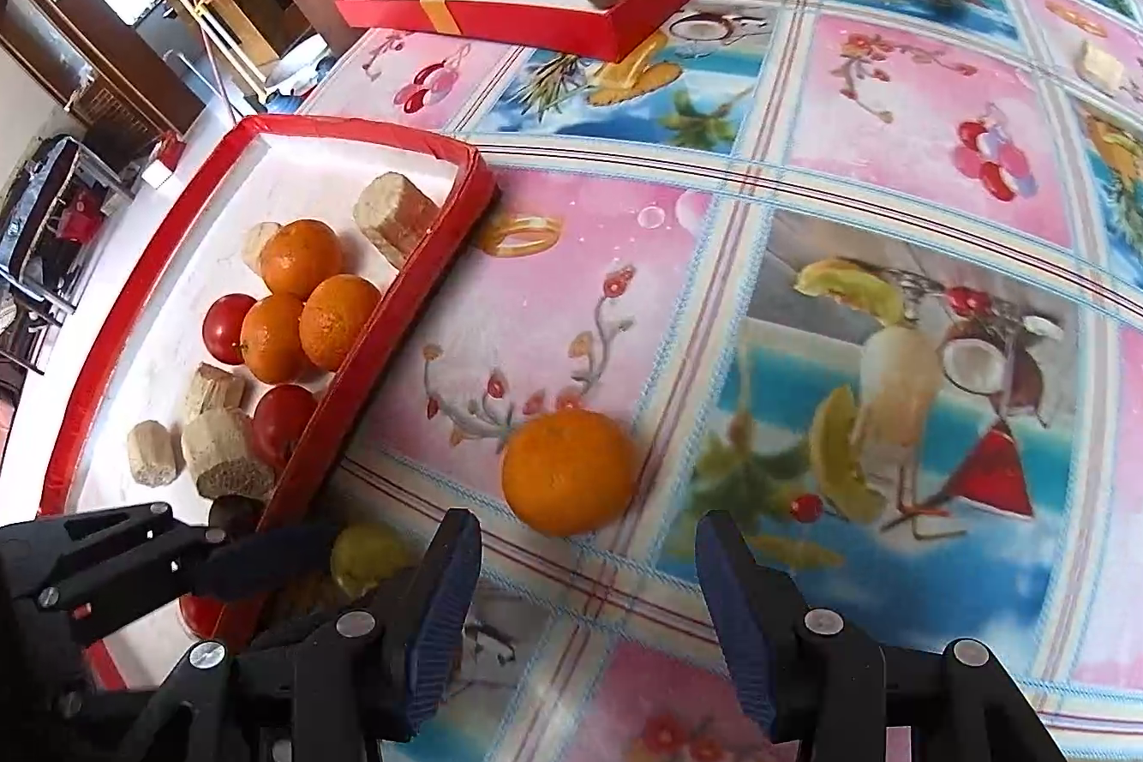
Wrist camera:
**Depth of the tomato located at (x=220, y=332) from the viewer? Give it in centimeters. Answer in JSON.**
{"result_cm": 18.5}

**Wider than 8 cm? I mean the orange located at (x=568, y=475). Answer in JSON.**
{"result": false}

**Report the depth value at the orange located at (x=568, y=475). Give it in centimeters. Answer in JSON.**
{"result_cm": 12.8}

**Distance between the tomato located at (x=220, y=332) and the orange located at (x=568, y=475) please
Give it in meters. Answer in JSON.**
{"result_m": 0.168}

